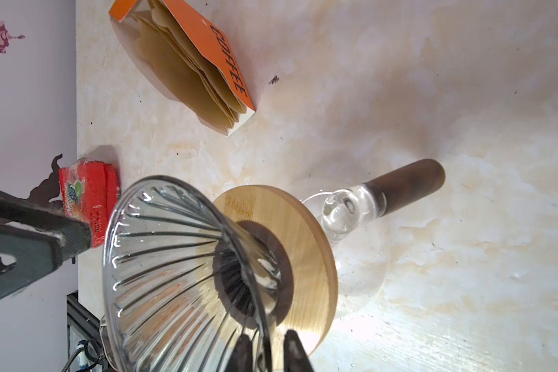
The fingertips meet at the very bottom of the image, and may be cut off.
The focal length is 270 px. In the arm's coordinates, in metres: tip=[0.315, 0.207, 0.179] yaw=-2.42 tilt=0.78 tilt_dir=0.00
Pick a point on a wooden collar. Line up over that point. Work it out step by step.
Wooden collar: at (308, 257)
Going straight down, the gripper lands at: (321, 304)
Offset right in the image ≈ -0.006 m
Offset up in the image ≈ 0.022 m
Image right, in the arm's axes = (cos(yaw), sin(yaw)) = (cos(-2.42), sin(-2.42)) = (-0.751, -0.661)
Image up, in the arm's axes = (-sin(yaw), cos(yaw)) = (0.661, -0.751)
Move = offset right * image right + offset up * image up = -0.006 * (-0.751, -0.661) + 0.022 * (0.661, -0.751) = (0.019, -0.013) m
Target = tip + move = (0.315, 0.207) + (0.019, -0.013) = (0.334, 0.194) m
Length of the move = sqrt(0.019^2 + (-0.013)^2) = 0.023 m
Lined up to begin with (within 0.02 m)? 0.023 >= 0.02, so no
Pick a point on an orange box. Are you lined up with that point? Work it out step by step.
Orange box: at (226, 67)
Going straight down, the gripper lands at: (321, 304)
Offset right in the image ≈ -0.142 m
Offset up in the image ≈ 0.179 m
Image right, in the arm's axes = (cos(yaw), sin(yaw)) = (cos(-2.42), sin(-2.42)) = (-0.751, -0.661)
Image up, in the arm's axes = (-sin(yaw), cos(yaw)) = (0.661, -0.751)
Move = offset right * image right + offset up * image up = -0.142 * (-0.751, -0.661) + 0.179 * (0.661, -0.751) = (0.225, -0.041) m
Target = tip + move = (0.315, 0.207) + (0.225, -0.041) = (0.540, 0.166) m
Length of the move = sqrt(0.225^2 + (-0.041)^2) = 0.229 m
Lined up (within 0.02 m)? 0.229 >= 0.02, so no
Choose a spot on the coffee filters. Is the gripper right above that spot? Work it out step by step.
Coffee filters: at (169, 59)
Going straight down, the gripper lands at: (321, 304)
Offset right in the image ≈ -0.171 m
Offset up in the image ≈ 0.178 m
Image right, in the arm's axes = (cos(yaw), sin(yaw)) = (cos(-2.42), sin(-2.42)) = (-0.751, -0.661)
Image up, in the arm's axes = (-sin(yaw), cos(yaw)) = (0.661, -0.751)
Move = offset right * image right + offset up * image up = -0.171 * (-0.751, -0.661) + 0.178 * (0.661, -0.751) = (0.246, -0.021) m
Target = tip + move = (0.315, 0.207) + (0.246, -0.021) = (0.561, 0.186) m
Length of the move = sqrt(0.246^2 + (-0.021)^2) = 0.247 m
Lined up (within 0.02 m)? 0.247 >= 0.02, so no
